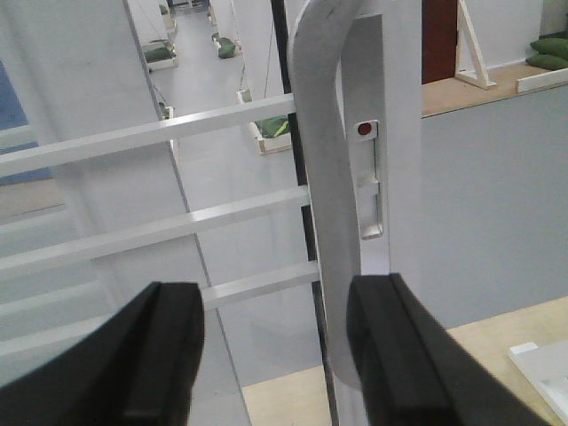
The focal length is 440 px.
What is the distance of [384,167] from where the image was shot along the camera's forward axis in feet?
1.010

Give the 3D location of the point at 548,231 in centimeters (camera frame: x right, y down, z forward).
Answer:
(95.3, 12.5, 155.4)

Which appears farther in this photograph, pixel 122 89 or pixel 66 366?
pixel 122 89

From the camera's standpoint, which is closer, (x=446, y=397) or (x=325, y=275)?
(x=446, y=397)

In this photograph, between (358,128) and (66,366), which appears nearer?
(66,366)

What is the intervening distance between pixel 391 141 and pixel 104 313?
0.812ft

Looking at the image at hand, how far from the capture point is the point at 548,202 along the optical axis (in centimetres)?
169.2

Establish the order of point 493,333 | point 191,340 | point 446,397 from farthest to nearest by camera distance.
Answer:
point 493,333 → point 191,340 → point 446,397

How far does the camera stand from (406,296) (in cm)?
10.3

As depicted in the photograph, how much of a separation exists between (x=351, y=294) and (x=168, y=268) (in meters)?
0.224

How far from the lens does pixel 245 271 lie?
1.232 feet

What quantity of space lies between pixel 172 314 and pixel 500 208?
6.034ft

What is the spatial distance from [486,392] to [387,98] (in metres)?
0.237

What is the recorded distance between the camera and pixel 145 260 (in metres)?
0.306

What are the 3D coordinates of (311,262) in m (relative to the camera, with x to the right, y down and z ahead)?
(0.028, 0.053, 0.344)

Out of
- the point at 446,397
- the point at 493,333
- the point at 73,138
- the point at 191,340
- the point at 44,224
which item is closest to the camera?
the point at 446,397

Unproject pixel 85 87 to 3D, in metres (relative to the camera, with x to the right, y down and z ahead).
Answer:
(-0.123, -0.070, 0.286)

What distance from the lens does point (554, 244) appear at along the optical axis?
149.0cm

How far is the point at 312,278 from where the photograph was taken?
1.153 feet

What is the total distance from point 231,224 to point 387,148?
12.0 cm

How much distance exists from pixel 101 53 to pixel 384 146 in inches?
7.72

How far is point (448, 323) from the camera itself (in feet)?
4.227

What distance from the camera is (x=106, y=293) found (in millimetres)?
317
